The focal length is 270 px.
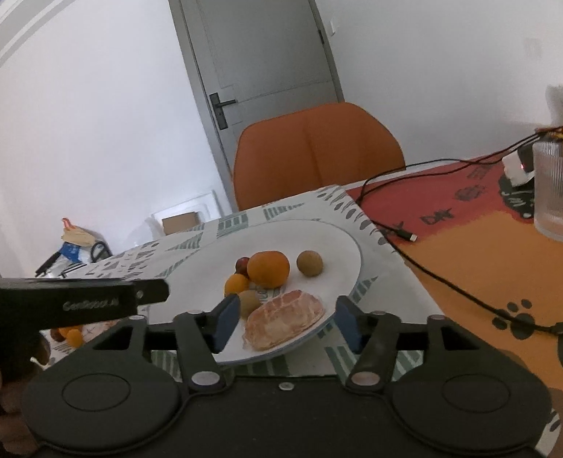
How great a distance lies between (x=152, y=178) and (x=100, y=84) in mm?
804

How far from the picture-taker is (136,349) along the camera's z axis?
0.209 feet

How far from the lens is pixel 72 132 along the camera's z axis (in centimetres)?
142.2

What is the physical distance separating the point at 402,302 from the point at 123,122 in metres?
1.876

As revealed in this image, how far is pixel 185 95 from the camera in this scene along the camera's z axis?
1.481 m

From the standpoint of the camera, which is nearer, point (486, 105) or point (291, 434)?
point (291, 434)

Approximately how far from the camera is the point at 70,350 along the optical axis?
255 millimetres

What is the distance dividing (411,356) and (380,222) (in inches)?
9.00

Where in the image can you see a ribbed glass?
[552,191]

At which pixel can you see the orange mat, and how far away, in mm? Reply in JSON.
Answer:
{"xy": [472, 256], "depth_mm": 233}

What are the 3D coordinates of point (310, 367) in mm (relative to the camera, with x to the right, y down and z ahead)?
(21, 101, 181)

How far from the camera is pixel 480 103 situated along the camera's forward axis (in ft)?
1.843

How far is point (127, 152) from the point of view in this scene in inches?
61.27

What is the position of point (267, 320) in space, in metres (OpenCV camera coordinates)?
(-0.012, 0.073, 0.209)

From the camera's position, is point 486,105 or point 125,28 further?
point 125,28

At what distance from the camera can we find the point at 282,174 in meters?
0.740

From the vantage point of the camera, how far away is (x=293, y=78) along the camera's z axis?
151.7 cm

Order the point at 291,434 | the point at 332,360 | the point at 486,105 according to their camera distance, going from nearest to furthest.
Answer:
the point at 291,434, the point at 332,360, the point at 486,105

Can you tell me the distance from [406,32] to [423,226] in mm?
879

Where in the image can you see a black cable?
(435,276)
